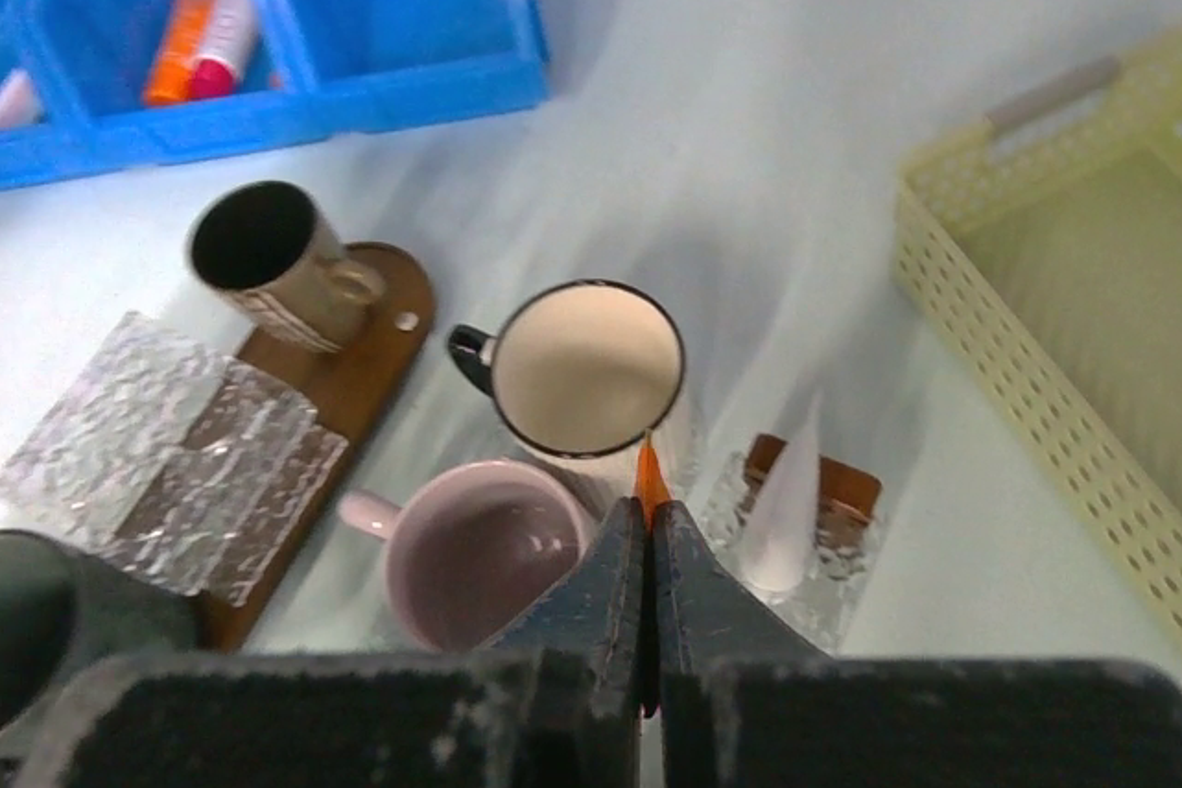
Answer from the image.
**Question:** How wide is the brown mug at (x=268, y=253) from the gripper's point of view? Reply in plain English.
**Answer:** Approximately 59 mm.

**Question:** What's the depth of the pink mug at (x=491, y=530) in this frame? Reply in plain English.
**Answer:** 395 mm or so.

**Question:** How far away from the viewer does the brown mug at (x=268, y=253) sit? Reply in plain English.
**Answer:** About 417 mm.

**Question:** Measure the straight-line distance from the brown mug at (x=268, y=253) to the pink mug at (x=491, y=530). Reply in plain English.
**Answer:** Around 190 mm, point to point.

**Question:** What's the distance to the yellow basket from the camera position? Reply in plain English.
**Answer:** Approximately 449 mm.

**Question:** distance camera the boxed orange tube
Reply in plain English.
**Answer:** 564 mm, roughly.

